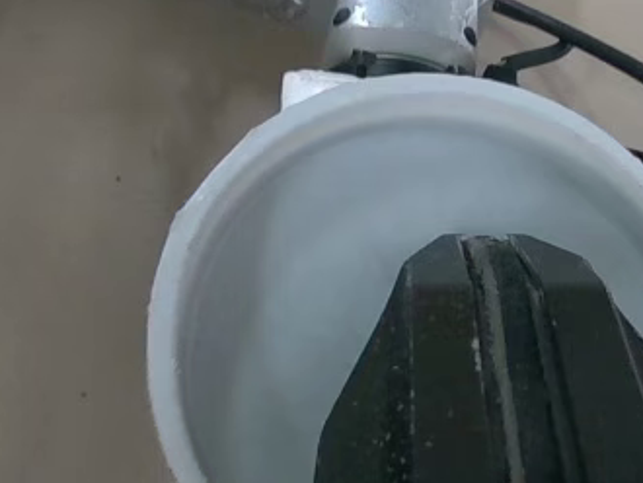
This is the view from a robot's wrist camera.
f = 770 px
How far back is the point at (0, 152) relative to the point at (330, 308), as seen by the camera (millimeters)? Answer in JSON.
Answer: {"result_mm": 145}
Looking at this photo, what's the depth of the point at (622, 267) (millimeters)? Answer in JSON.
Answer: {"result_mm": 92}
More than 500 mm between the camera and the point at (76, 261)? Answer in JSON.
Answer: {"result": false}
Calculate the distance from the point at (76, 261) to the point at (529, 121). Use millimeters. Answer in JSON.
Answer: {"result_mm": 174}
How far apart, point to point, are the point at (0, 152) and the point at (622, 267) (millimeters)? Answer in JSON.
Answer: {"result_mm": 208}
